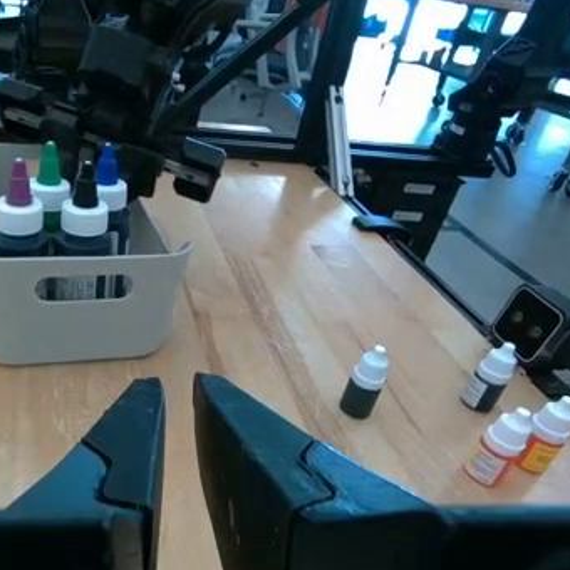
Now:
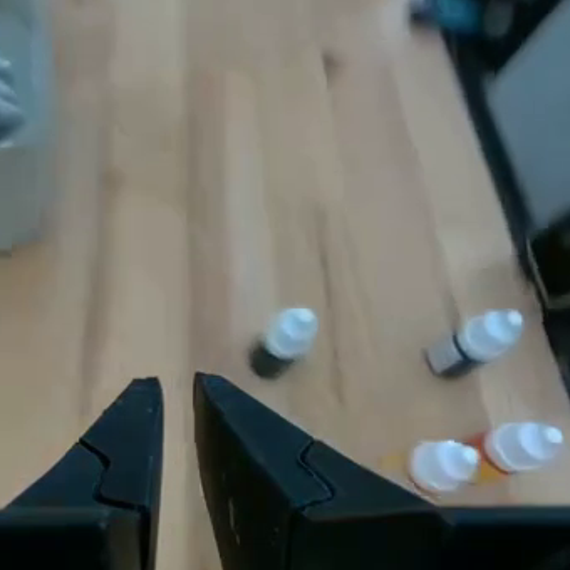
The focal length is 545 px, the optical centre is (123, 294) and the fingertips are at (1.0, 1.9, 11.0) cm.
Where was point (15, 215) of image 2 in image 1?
[161, 319]
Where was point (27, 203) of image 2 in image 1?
[169, 313]
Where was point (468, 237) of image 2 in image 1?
[453, 334]
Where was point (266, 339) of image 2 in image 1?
[353, 373]
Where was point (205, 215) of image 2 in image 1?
[273, 331]
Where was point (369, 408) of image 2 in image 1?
[440, 433]
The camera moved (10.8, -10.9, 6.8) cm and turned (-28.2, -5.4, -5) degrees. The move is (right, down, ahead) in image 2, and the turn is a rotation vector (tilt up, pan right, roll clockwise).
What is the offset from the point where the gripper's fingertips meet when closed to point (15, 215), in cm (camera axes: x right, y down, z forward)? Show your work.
Match in image 1: (161, 319)
Lens distortion: small
Corrected for the turn = (161, 319) rotated by (28.2, 5.4, 5) degrees = (231, 38)
Parallax in x = 231 − 15 = 216 px
Pixels from centre = 231 − 123 = 108 px
Depth = (focal length × move right − pixels from centre × move ahead) ÷ parallax = (545 × 10.8 − 108 × 6.8) ÷ 216 = (5886 − 734.4) ÷ 216 = 5151.6 ÷ 216 = 23.9 cm
Right of the camera = (x − centre x) × depth ÷ focal length = (15 − 123) × 23.9 ÷ 545 = -4.7 cm
Down from the camera = (y − centre y) × depth ÷ focal length = (215 − 294) × 23.9 ÷ 545 = -3.5 cm
Offset = (right, down, depth) − fingertips = (-4.7, -3.5, 23.9) − (1.0, 1.9, 11.0) = (-5.7, -5.4, 12.9) cm
Between the fingers? no
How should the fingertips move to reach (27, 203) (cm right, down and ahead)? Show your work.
Match in image 1: (169, 313)
Lens distortion: small
Corrected for the turn = (169, 313) rotated by (28.2, 5.4, 5) degrees = (241, 31)
Parallax in x = 241 − 27 = 214 px
Pixels from centre = 241 − 123 = 118 px
Depth = (focal length × move right − pixels from centre × move ahead) ÷ parallax = (545 × 10.8 − 118 × 6.8) ÷ 214 = (5886 − 802.4) ÷ 214 = 5083.6 ÷ 214 = 23.8 cm
Right of the camera = (x − centre x) × depth ÷ focal length = (27 − 123) × 23.8 ÷ 545 = -4.2 cm
Down from the camera = (y − centre y) × depth ÷ focal length = (203 − 294) × 23.8 ÷ 545 = -4.0 cm
Offset = (right, down, depth) − fingertips = (-4.2, -4.0, 23.8) − (1.0, 1.9, 11.0) = (-5.2, -5.9, 12.8) cm
Between the fingers? no
